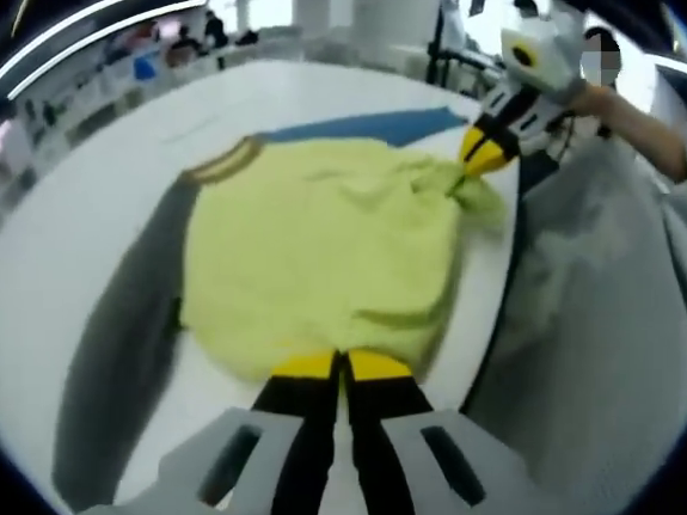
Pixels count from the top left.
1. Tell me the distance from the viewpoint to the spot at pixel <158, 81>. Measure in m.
1.243
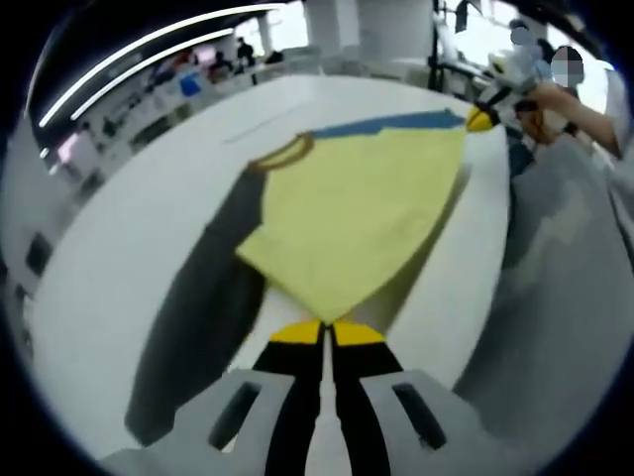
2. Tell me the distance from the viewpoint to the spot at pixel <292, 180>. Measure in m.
0.300
